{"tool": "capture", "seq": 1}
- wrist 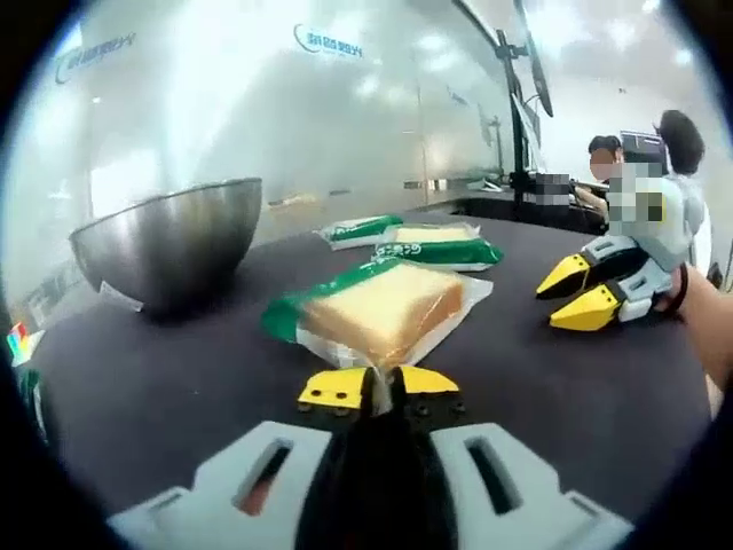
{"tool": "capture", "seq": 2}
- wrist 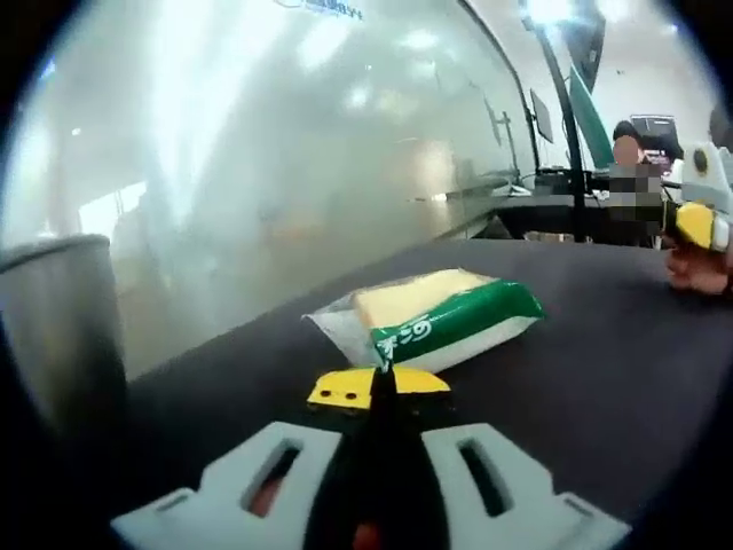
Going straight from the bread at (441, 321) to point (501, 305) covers 3.8 cm.
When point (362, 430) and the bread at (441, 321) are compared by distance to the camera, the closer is point (362, 430).
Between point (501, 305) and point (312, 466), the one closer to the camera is point (312, 466).
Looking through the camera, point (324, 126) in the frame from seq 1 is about 52.2 cm away.
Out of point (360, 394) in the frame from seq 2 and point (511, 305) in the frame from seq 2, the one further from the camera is point (511, 305) in the frame from seq 2.
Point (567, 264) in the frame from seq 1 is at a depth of 16.1 cm.
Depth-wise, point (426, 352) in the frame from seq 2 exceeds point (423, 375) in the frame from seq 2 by 3.0 cm.
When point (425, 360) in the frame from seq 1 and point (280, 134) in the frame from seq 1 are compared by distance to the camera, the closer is point (425, 360) in the frame from seq 1.
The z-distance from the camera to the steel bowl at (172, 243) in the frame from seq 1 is 14.8 cm.
